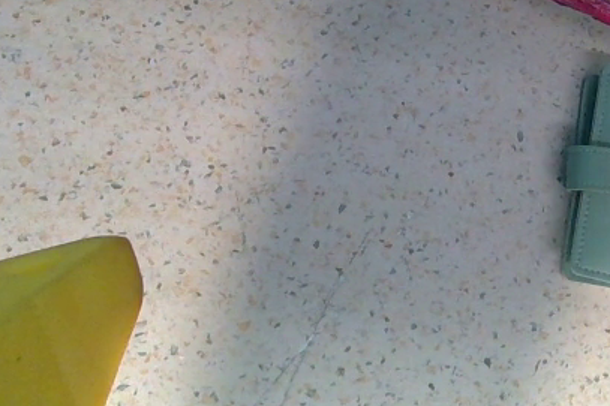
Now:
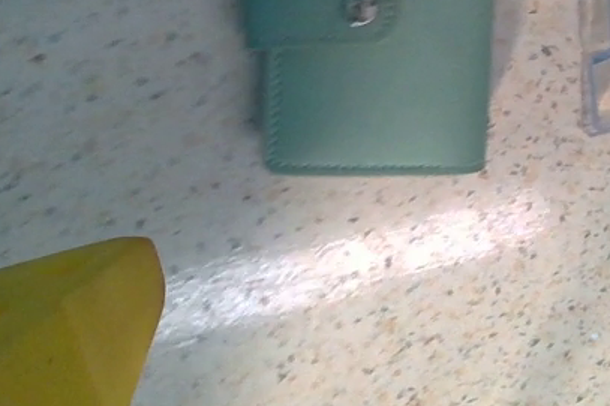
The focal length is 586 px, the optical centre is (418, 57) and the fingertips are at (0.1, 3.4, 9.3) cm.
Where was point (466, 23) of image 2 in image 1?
out of view
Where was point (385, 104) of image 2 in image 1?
out of view
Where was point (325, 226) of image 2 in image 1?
[589, 330]
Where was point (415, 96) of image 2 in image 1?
out of view
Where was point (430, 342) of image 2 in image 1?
out of view
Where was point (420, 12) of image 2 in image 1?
out of view
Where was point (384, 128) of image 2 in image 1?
out of view
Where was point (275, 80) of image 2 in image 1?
[585, 210]
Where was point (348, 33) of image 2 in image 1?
out of view
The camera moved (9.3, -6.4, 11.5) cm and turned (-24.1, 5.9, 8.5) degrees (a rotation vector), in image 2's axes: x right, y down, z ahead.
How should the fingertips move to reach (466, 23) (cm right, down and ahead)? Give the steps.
Match in image 1: out of view, so can't triangulate
Depth by eye: about 18.5 cm
Right of the camera = (x - centre x) * depth / focal length = (466 - 418) * 18.5 / 586 = 1.5 cm
Down from the camera = (y - centre y) * depth / focal length = (23 - 57) * 18.5 / 586 = -1.1 cm
Offset = (right, down, depth) - fingertips = (1.5, -1.1, 18.5) - (0.1, 3.4, 9.3) = (1.4, -4.5, 9.2) cm
Between the fingers? no
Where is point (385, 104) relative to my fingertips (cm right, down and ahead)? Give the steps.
Match in image 1: out of view, so can't triangulate
Depth by eye: about 17.8 cm
Right of the camera = (x - centre x) * depth / focal length = (385 - 418) * 17.8 / 586 = -1.0 cm
Down from the camera = (y - centre y) * depth / focal length = (104 - 57) * 17.8 / 586 = 1.4 cm
Offset = (right, down, depth) - fingertips = (-1.0, 1.4, 17.8) - (0.1, 3.4, 9.3) = (-1.1, -2.0, 8.5) cm
Between the fingers? no
